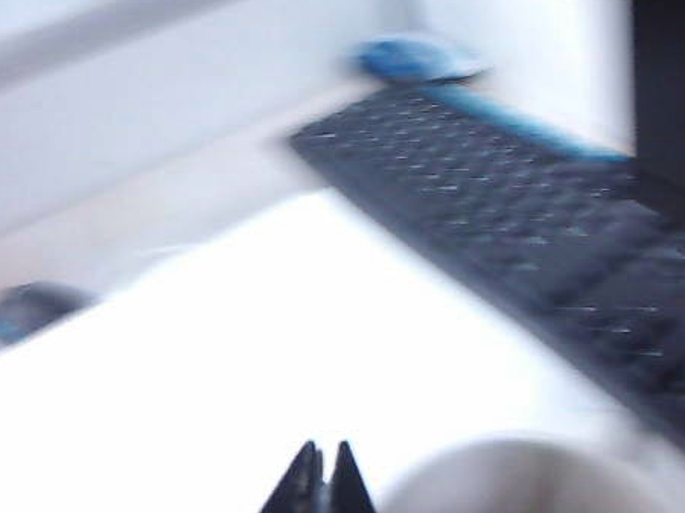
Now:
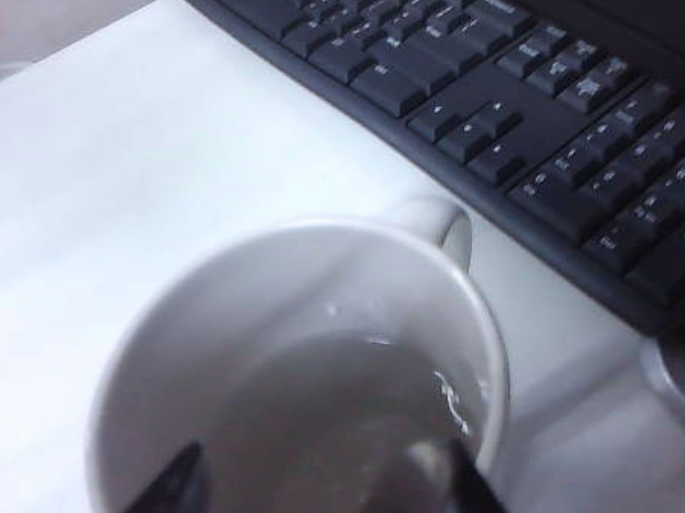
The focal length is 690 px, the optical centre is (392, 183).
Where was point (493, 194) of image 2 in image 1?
[657, 400]
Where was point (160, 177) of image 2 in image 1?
[320, 361]
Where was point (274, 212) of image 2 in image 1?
[429, 403]
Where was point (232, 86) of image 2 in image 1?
[384, 274]
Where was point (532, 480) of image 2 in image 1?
out of view
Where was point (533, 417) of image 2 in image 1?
out of view
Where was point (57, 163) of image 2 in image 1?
[226, 342]
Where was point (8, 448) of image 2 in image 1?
out of view
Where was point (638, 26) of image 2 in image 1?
out of view
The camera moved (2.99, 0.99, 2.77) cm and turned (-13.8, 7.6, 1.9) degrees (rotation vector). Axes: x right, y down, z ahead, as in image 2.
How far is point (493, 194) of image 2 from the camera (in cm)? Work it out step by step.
Same point in image 1: (657, 400)
Lens distortion: small
Corrected for the turn = (657, 400) rotated by (13.8, -7.6, -1.9) degrees = (551, 215)
Shift in x = 551 - 493 = 58 px
Pixels from centre = 551 - 392 = 159 px
Depth = (focal length * move right - pixels from centre * move ahead) / shift = (690 * 2.99 - 159 * 2.77) / 58 = (2063.1 - 440.43) / 58 = 1622.67 / 58 = 28.0 cm
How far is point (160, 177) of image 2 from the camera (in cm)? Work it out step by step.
Same point in image 1: (320, 361)
Lens distortion: small
Corrected for the turn = (320, 361) rotated by (13.8, -7.6, -1.9) degrees = (232, 197)
Shift in x = 232 - 160 = 72 px
Pixels from centre = 232 - 392 = -160 px
Depth = (focal length * move right - pixels from centre * move ahead) / shift = (690 * 2.99 - (-160) * 2.77) / 72 = (2063.1 - (-443.2)) / 72 = 2506.3 / 72 = 34.8 cm
